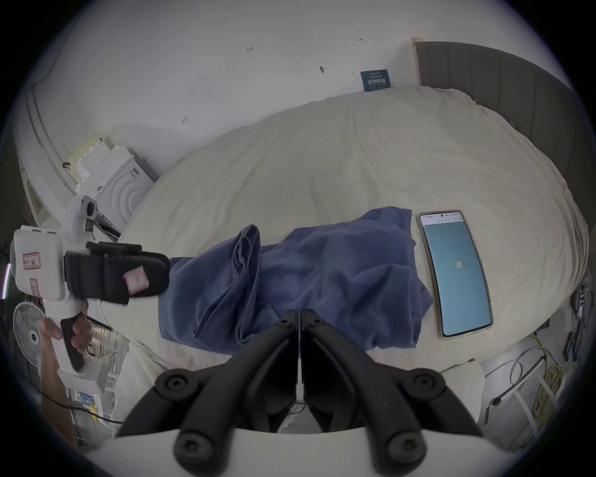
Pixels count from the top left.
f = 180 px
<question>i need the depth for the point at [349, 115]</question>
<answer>47.5 centimeters.</answer>
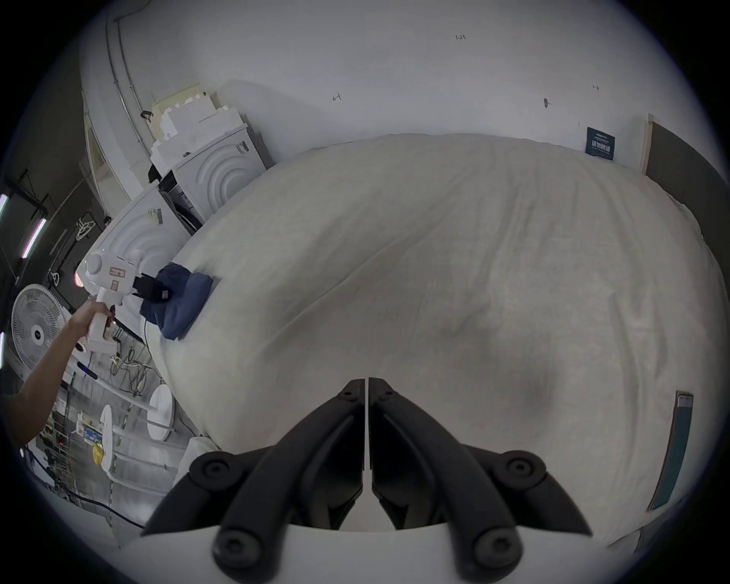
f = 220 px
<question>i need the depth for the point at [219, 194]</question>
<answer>92.4 centimeters.</answer>
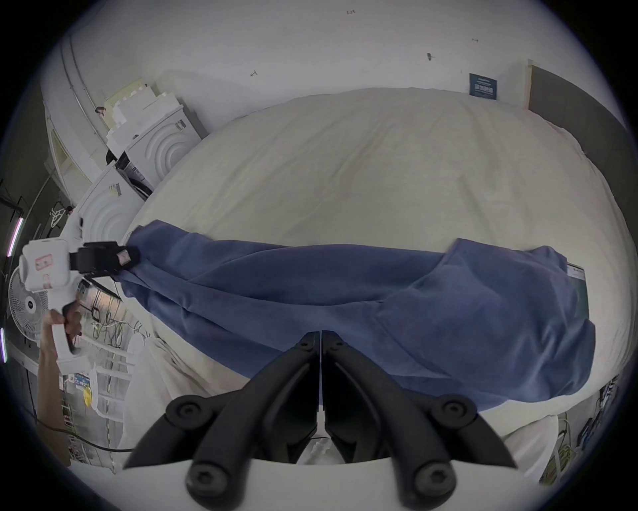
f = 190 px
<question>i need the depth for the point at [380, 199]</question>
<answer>23.4 centimeters.</answer>
